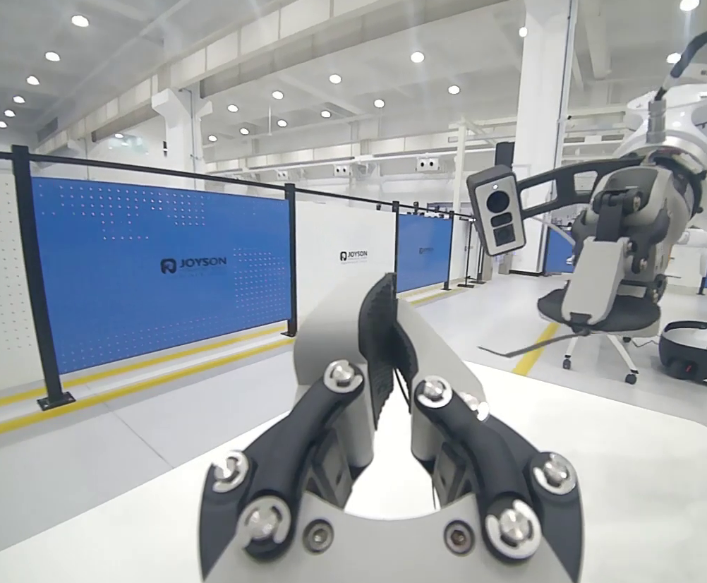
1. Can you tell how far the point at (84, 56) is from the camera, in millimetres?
Approx. 4714 mm.
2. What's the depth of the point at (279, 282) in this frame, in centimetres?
Approx. 250.2 cm.
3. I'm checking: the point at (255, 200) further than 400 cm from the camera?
No.
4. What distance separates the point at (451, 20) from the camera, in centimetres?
Approx. 412.5 cm.
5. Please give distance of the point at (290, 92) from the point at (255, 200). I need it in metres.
Approx. 4.365 m.
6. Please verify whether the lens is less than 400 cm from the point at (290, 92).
No.
